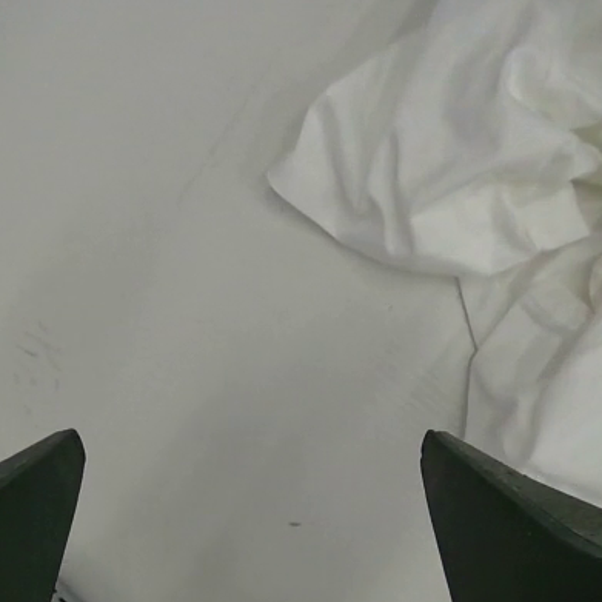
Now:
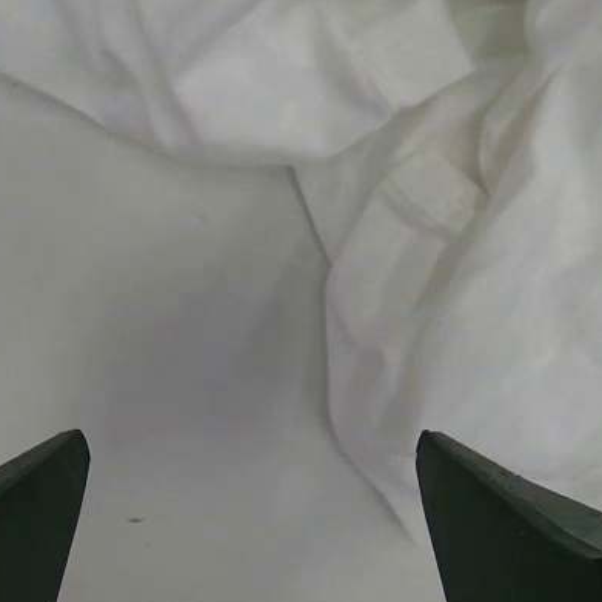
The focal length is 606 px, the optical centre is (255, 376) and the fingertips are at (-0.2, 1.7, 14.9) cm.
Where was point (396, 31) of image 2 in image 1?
[544, 207]
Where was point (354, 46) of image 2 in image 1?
[518, 212]
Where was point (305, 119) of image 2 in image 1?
[482, 249]
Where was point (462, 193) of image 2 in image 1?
[577, 306]
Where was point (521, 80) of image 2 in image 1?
out of view
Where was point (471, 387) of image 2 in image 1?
[576, 431]
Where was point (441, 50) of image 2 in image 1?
[570, 220]
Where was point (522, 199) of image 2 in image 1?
out of view
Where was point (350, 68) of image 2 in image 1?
[514, 224]
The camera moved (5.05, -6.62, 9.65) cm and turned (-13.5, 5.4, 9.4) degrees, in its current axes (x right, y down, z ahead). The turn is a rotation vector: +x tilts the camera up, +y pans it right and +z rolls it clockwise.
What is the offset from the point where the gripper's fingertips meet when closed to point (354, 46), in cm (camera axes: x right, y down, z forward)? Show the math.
Same point in image 1: (518, 212)
Lens distortion: small
Corrected for the turn = (518, 212) rotated by (13.5, -5.4, -9.4) degrees = (432, 14)
Shift in x = 432 - 354 = 78 px
Pixels from centre = 432 - 255 = 177 px
Depth = (focal length * move right - pixels from centre * move ahead) / shift = (606 * 5.05 - 177 * 9.65) / 78 = (3060.3 - 1708.05) / 78 = 1352.25 / 78 = 17.3 cm
Right of the camera = (x - centre x) * depth / focal length = (354 - 255) * 17.3 / 606 = 2.8 cm
Down from the camera = (y - centre y) * depth / focal length = (46 - 376) * 17.3 / 606 = -9.4 cm
Offset = (right, down, depth) - fingertips = (2.8, -9.4, 17.3) - (-0.2, 1.7, 14.9) = (3.0, -11.1, 2.4) cm
Is that point where the fingertips would close? no
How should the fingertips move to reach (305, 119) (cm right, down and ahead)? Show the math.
Same point in image 1: (482, 249)
Lens distortion: small
Corrected for the turn = (482, 249) rotated by (13.5, -5.4, -9.4) degrees = (399, 62)
Shift in x = 399 - 305 = 94 px
Pixels from centre = 399 - 255 = 144 px
Depth = (focal length * move right - pixels from centre * move ahead) / shift = (606 * 5.05 - 144 * 9.65) / 94 = (3060.3 - 1389.6) / 94 = 1670.7 / 94 = 17.8 cm
Right of the camera = (x - centre x) * depth / focal length = (305 - 255) * 17.8 / 606 = 1.5 cm
Down from the camera = (y - centre y) * depth / focal length = (119 - 376) * 17.8 / 606 = -7.5 cm
Offset = (right, down, depth) - fingertips = (1.5, -7.5, 17.8) - (-0.2, 1.7, 14.9) = (1.7, -9.2, 2.9) cm
Is that point where the fingertips would close? no
